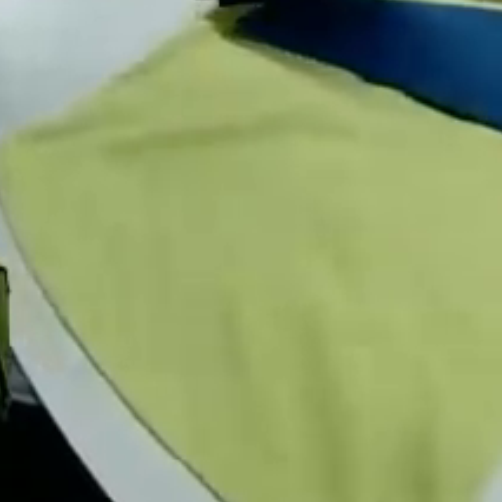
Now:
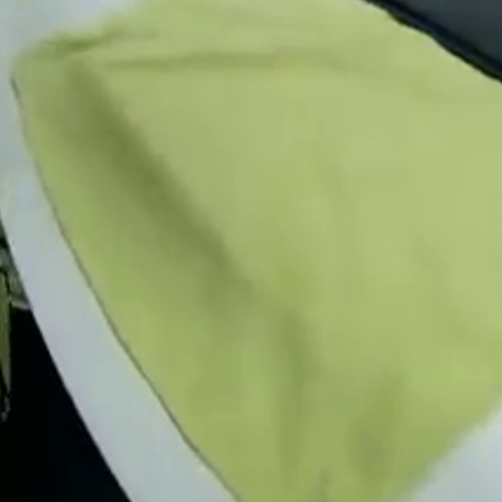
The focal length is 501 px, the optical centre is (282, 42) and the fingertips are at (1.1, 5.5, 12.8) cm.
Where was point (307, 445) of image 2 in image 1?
[358, 490]
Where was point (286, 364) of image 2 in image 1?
[317, 418]
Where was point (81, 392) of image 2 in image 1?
[106, 476]
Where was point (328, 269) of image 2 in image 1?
[340, 322]
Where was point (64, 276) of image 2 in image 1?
[72, 365]
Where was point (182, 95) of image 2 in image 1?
[162, 174]
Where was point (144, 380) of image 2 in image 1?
[175, 457]
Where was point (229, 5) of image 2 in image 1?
[195, 83]
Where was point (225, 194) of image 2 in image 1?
[223, 266]
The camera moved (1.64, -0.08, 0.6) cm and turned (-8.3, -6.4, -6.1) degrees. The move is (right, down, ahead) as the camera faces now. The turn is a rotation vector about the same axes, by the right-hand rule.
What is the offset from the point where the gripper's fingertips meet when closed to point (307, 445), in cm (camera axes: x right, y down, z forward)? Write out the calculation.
In image 1: (358, 490)
Lens distortion: too large to triangulate
Estimated depth ≈ 14.6 cm
Right of the camera ≈ 1.0 cm
Down from the camera ≈ 15.5 cm
Offset = (right, down, depth) − fingertips = (1.0, 15.5, 14.6) − (1.1, 5.5, 12.8) = (-0.1, 10.0, 1.8) cm
Would closing now pinch that exact spot? no
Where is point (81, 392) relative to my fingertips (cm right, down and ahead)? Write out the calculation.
In image 1: (106, 476)
Lens distortion: too large to triangulate
Estimated depth ≈ 17.0 cm
Right of the camera ≈ -9.0 cm
Down from the camera ≈ 15.7 cm
Offset = (right, down, depth) − fingertips = (-9.0, 15.7, 17.0) − (1.1, 5.5, 12.8) = (-10.1, 10.2, 4.2) cm
Would closing now pinch that exact spot? no
